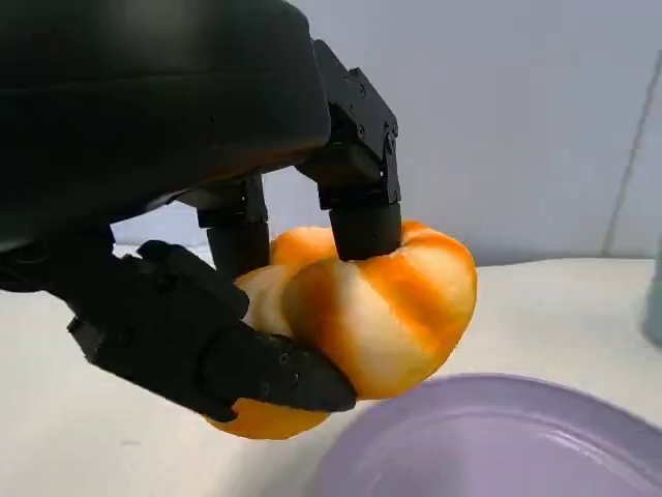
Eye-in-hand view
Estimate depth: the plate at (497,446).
roughly 231mm
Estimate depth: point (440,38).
roughly 371mm
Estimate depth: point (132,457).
roughly 247mm
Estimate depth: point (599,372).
roughly 295mm
